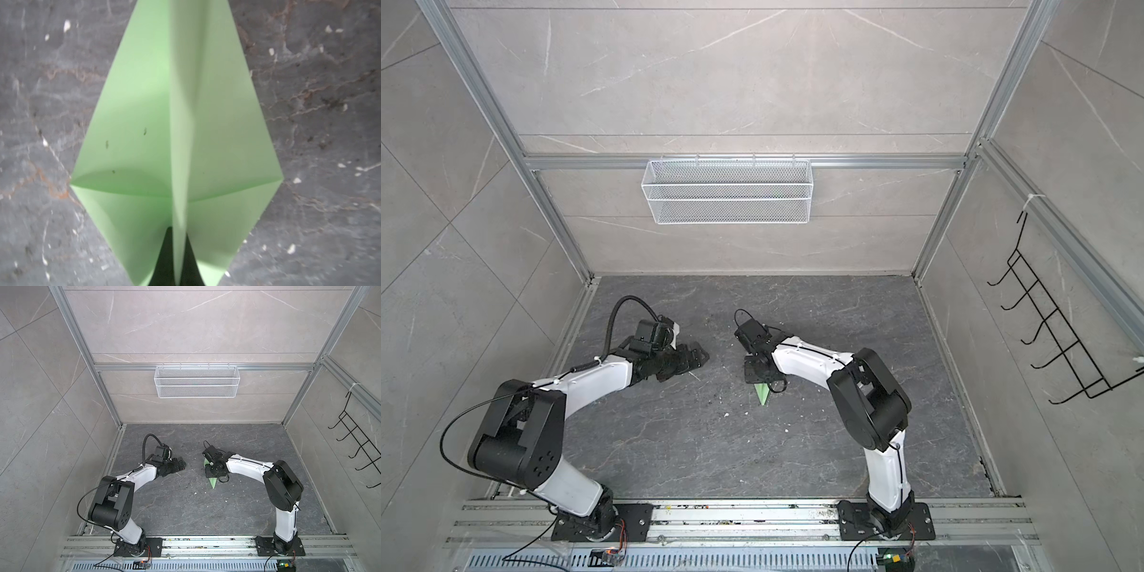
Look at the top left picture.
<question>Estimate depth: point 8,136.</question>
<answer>11.1 cm.</answer>
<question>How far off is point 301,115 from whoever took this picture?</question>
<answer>10.4 cm.</answer>
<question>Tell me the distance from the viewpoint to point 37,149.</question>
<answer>11.2 cm.</answer>
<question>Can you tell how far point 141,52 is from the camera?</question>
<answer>10.1 cm.</answer>
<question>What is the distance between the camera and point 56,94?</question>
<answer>10.6 cm.</answer>
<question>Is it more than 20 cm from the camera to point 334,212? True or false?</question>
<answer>False.</answer>
